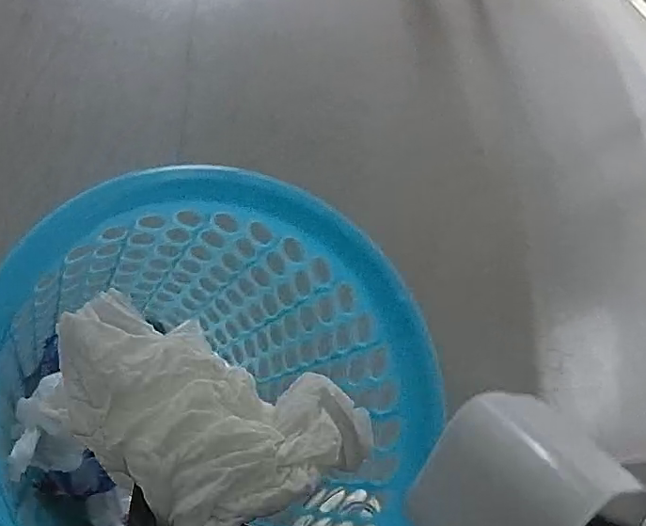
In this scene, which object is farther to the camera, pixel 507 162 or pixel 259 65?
pixel 507 162

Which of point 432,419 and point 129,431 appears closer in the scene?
point 129,431

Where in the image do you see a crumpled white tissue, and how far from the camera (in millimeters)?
(194, 417), 105 millimeters

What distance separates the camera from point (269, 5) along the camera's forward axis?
2.369 ft

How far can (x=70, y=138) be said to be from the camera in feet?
1.683

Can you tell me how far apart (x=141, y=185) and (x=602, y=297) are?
2.887ft

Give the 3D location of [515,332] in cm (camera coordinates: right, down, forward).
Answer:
(26.8, 8.6, 76.4)

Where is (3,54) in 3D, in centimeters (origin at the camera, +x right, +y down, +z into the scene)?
(-31.1, -22.9, 50.5)

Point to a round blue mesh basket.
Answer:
(372, 313)

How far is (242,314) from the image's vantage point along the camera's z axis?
41.2 centimetres

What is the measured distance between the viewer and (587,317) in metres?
0.886

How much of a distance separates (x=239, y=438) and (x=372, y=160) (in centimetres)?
63.6

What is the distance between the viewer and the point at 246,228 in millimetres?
331

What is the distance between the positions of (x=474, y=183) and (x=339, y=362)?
519 millimetres

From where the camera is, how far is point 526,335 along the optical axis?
0.776 meters

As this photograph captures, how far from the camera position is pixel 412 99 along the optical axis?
80.2 cm

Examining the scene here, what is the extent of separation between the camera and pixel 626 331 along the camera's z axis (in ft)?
3.148

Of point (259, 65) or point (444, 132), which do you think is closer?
point (259, 65)

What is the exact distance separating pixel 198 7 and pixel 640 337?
0.932 m
